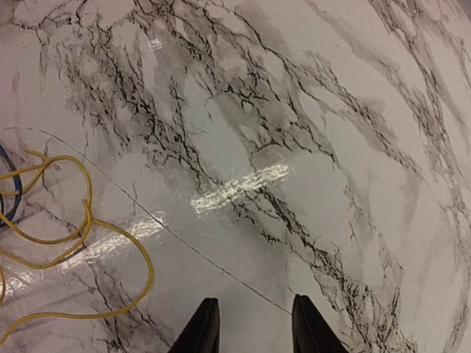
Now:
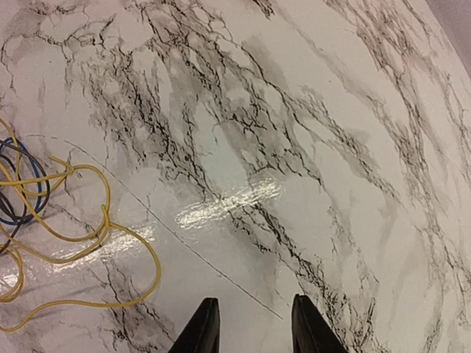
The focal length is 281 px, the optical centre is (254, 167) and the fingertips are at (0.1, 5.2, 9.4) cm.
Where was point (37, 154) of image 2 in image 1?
[12, 149]
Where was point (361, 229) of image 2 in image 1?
[382, 211]
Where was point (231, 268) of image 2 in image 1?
[235, 263]
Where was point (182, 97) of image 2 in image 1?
[169, 70]
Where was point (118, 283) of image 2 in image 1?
[107, 287]
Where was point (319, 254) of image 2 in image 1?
[336, 241]
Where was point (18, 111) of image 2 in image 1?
out of view
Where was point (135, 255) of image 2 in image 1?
[124, 255]
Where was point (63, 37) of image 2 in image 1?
[38, 20]
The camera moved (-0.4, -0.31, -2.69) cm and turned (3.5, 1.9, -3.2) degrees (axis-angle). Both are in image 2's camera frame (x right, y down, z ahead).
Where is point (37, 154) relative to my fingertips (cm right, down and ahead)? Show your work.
Same point in image 1: (12, 149)
Lens distortion: too large to triangulate
Estimated depth ≈ 14.6 cm
Right of the camera ≈ -14.2 cm
Down from the camera ≈ -0.8 cm
From the fingertips = (right, down, depth) − fingertips = (-14.2, -0.8, 14.6) − (0.1, 5.2, 9.4) = (-14.3, -6.0, 5.2) cm
Would the fingertips close on that exact spot? no
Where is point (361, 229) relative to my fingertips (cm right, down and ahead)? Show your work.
Same point in image 1: (382, 211)
Lens distortion: too large to triangulate
Estimated depth ≈ 20.4 cm
Right of the camera ≈ 8.3 cm
Down from the camera ≈ 4.8 cm
From the fingertips = (right, down, depth) − fingertips = (8.3, 4.8, 20.4) − (0.1, 5.2, 9.4) = (8.2, -0.4, 11.0) cm
Would the fingertips close on that exact spot? no
